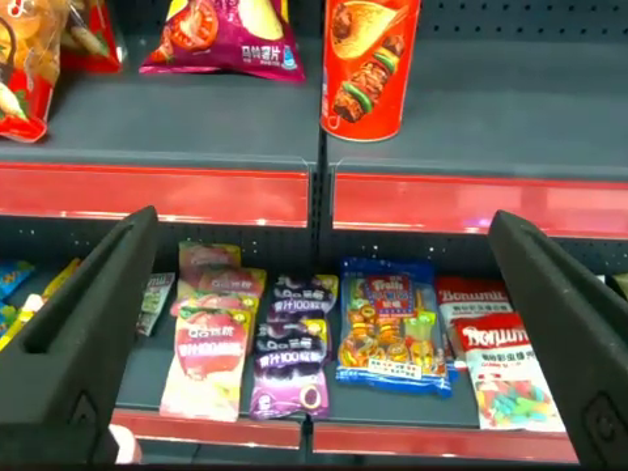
Relative to the spot at column 351, row 342, the spot at column 15, row 251 is further back by 18.8 centimetres.
Relative to the spot at column 493, row 323, the spot at column 21, row 226 is further back by 11.6 centimetres.
Relative to the spot at column 380, row 161, the spot at column 573, row 90 is further back by 11.5 centimetres.
